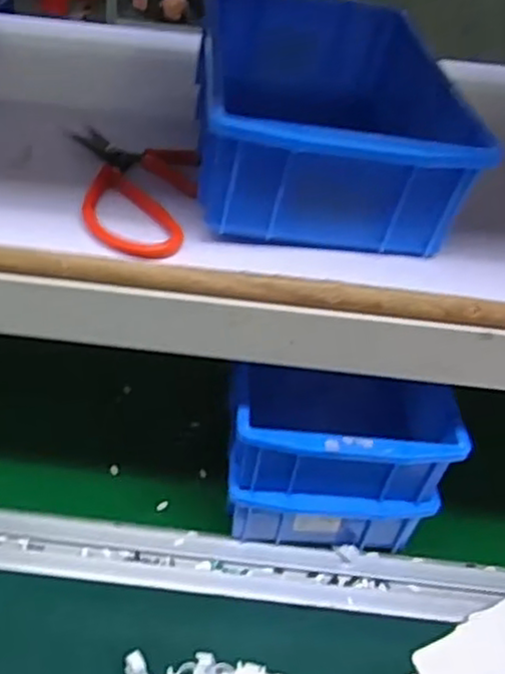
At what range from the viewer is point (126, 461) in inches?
22.67

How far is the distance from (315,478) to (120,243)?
0.196 metres

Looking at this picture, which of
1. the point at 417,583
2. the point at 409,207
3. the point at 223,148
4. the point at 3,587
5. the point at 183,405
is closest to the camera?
the point at 223,148

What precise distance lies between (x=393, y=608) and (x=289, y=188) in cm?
29.3

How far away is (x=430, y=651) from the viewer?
0.446 meters

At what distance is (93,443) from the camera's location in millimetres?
579

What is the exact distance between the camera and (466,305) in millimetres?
342

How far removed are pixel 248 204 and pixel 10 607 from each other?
299mm

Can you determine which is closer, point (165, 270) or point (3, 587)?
point (165, 270)

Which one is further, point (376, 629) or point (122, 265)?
point (376, 629)

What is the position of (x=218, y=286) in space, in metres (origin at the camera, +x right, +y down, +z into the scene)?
(-0.017, -0.025, 0.332)

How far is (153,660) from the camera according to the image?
16.31 inches

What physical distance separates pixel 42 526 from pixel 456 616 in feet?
0.918

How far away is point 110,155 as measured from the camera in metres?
0.385

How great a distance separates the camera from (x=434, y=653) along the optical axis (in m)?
0.445

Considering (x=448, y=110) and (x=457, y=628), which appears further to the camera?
(x=457, y=628)

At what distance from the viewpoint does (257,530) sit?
1.575 feet

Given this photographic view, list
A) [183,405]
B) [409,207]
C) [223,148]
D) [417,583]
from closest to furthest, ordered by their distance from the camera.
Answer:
[223,148]
[409,207]
[417,583]
[183,405]

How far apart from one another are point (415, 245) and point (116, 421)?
1.046 feet

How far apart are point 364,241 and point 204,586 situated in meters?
0.252

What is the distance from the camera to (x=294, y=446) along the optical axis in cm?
40.2

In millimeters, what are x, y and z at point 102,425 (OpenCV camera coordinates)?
(-127, 73, 577)

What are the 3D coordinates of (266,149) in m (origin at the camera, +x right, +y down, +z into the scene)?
(0.005, -0.083, 0.305)
